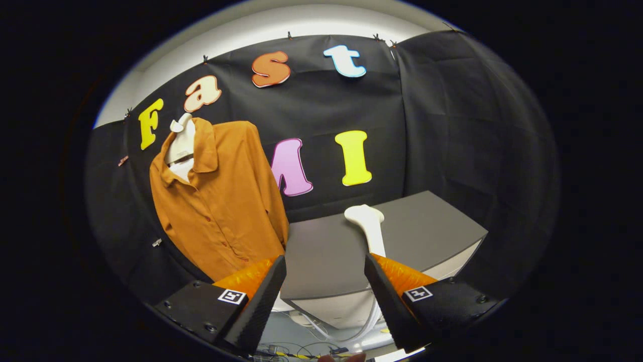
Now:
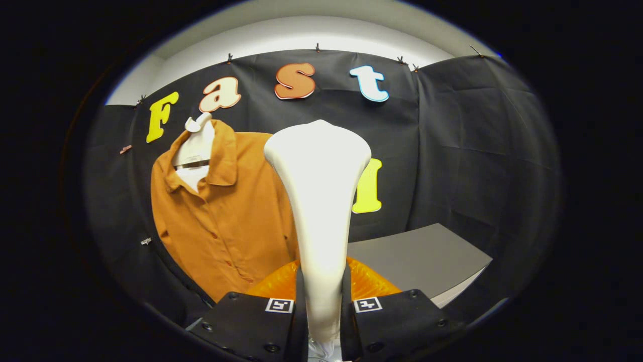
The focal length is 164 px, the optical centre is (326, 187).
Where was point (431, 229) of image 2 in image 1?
[420, 197]
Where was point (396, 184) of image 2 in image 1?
[385, 155]
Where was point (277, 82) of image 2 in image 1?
[253, 73]
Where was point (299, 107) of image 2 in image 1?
[278, 92]
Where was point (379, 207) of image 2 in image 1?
[369, 178]
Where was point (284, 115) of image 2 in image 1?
[265, 102]
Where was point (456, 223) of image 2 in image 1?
[453, 193]
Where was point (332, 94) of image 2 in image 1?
[308, 76]
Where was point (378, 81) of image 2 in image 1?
[353, 58]
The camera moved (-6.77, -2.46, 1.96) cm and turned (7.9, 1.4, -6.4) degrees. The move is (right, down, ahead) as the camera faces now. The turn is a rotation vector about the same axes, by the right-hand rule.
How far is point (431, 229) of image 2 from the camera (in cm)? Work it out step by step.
In image 1: (420, 197)
Lens distortion: too large to triangulate
Depth by eye ≈ 48.1 cm
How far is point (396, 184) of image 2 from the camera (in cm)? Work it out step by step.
In image 1: (385, 155)
Lens distortion: too large to triangulate
Depth by eye ≈ 85.0 cm
